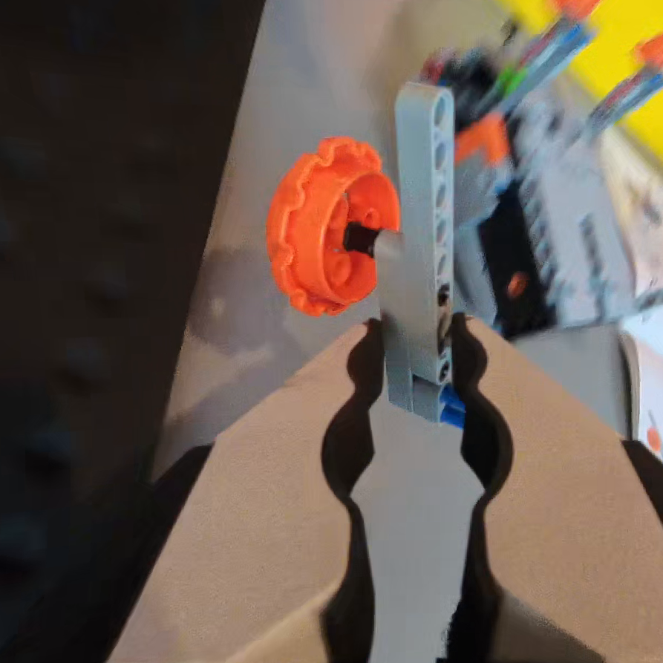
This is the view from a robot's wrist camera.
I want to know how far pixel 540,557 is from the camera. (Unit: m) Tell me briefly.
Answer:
Pixel 540,557 sits 0.070m from the camera.
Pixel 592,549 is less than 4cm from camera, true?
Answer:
no
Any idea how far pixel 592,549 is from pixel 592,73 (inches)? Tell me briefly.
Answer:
The real-world distance between pixel 592,549 and pixel 592,73 is approximately 18.2in.
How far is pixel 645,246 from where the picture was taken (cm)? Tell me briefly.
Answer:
The depth of pixel 645,246 is 38.9cm.
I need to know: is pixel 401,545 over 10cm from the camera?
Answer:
yes
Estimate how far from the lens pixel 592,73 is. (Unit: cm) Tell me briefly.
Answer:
The depth of pixel 592,73 is 44.2cm.
